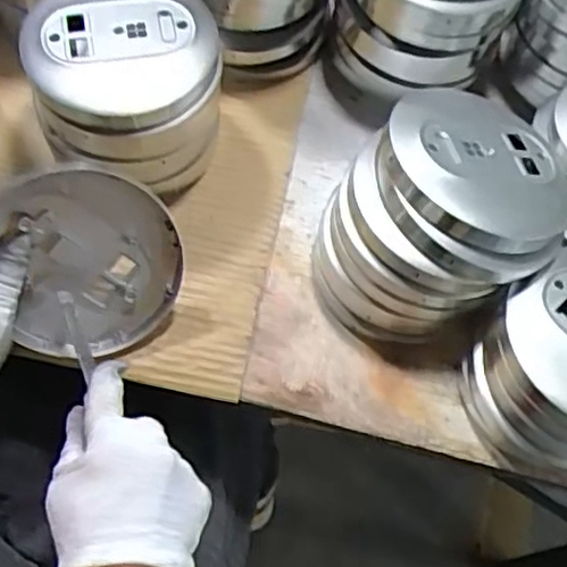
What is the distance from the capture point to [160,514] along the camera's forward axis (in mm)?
405

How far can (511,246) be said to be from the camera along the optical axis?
0.471 metres

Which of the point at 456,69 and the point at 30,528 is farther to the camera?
the point at 456,69

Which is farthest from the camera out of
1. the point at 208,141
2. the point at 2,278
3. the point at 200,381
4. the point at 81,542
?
the point at 208,141

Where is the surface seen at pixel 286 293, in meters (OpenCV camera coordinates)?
(0.003, 0.008, 0.574)

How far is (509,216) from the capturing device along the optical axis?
0.472m

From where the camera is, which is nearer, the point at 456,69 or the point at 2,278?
the point at 2,278

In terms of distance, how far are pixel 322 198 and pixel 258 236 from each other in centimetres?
6.4

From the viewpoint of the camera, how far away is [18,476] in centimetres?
57.2

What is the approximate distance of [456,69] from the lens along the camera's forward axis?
1.982 ft

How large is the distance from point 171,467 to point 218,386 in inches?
5.06

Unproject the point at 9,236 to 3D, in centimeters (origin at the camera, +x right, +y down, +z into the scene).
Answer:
(-18.0, -3.1, 48.7)

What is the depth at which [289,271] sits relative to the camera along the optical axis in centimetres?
58.2

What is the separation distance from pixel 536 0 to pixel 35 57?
389 millimetres

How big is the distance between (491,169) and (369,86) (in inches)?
7.46

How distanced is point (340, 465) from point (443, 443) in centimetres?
63.9

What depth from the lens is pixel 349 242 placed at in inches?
20.51

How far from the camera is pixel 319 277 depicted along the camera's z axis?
1.888 feet

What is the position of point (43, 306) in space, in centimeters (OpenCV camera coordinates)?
(-16.8, 1.6, 51.7)

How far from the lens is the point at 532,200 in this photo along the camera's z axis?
0.484 meters

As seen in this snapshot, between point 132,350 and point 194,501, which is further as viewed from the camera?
point 132,350

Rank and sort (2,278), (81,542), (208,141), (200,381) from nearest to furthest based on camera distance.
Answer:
(81,542), (2,278), (200,381), (208,141)

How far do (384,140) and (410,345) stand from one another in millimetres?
152
